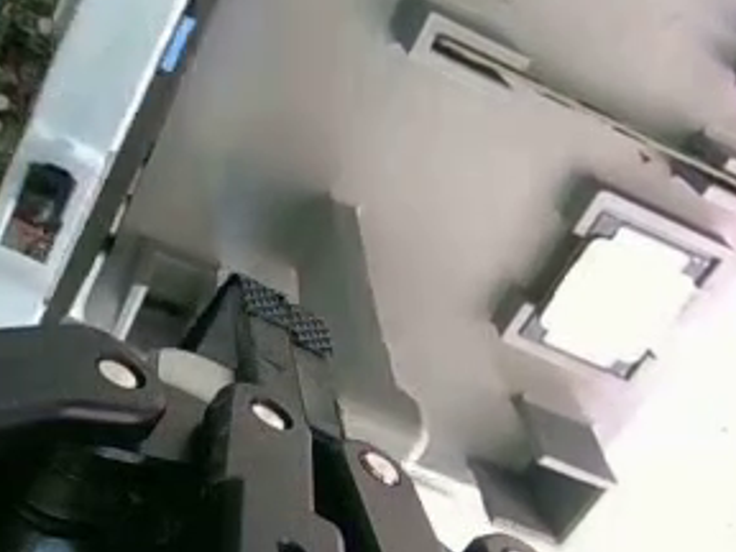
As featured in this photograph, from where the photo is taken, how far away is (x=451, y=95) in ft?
1.177

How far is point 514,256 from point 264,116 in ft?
0.348

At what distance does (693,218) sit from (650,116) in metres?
0.043

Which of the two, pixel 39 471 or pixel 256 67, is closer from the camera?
pixel 39 471

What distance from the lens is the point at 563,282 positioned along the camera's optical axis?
0.378 metres

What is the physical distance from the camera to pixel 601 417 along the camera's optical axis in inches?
16.63

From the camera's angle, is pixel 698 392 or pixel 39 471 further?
pixel 698 392

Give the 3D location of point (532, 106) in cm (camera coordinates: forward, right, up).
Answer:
(36.4, 5.4, 5.6)

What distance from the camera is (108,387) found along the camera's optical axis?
10.9 cm

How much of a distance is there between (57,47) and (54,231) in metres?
0.035

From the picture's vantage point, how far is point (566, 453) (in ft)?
1.281

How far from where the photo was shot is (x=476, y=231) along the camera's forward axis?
38.1 cm

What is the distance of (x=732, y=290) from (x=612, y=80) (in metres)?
0.097

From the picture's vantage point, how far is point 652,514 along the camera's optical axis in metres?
0.456

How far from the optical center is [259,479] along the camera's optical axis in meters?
0.105

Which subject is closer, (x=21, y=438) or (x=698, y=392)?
(x=21, y=438)

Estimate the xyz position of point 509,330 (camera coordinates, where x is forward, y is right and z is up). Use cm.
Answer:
(38.6, 5.1, -2.1)
